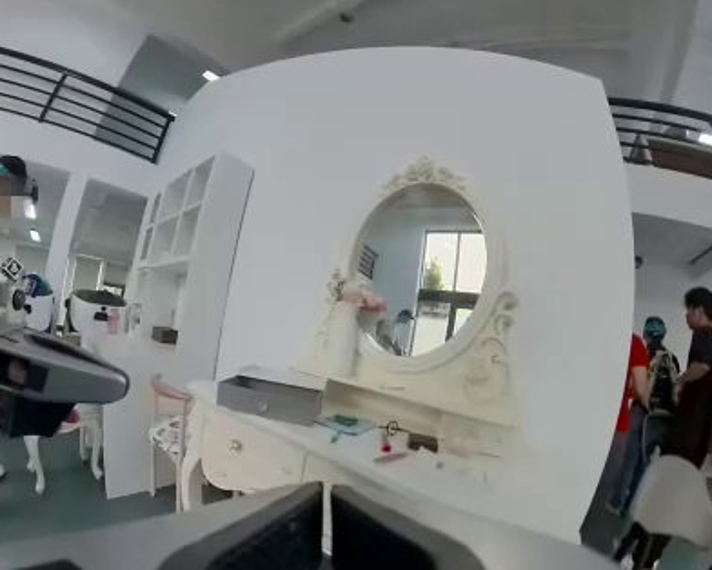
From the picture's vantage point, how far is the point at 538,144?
78.6 cm

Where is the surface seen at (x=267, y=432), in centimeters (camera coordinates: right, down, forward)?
(-19.0, 31.3, 50.8)

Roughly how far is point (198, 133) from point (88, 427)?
8.467ft

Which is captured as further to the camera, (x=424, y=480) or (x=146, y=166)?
(x=146, y=166)

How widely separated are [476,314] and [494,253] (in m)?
0.18

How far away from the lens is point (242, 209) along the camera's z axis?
1.50 metres

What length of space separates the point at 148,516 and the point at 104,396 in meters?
1.29

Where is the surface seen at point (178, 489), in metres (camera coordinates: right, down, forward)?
(-0.726, 0.797, 0.771)

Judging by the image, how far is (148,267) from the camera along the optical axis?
156.3cm

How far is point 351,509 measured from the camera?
73 millimetres

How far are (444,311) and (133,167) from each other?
3.52m

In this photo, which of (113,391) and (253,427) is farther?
(253,427)

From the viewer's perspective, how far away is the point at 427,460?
1.455 ft

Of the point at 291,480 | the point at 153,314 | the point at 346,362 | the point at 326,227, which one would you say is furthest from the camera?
the point at 153,314

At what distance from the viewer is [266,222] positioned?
1367 millimetres

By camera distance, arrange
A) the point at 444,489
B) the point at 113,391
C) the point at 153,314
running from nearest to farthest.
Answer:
the point at 113,391, the point at 444,489, the point at 153,314

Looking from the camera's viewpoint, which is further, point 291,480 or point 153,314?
point 153,314

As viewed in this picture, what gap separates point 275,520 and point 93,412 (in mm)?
1563

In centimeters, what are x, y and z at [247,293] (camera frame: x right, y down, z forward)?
(-53.7, 2.7, 131.6)

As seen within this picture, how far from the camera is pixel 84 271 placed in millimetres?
2791

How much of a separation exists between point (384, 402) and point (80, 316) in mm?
2458

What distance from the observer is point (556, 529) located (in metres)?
0.24

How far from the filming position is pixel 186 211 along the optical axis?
54.88 inches
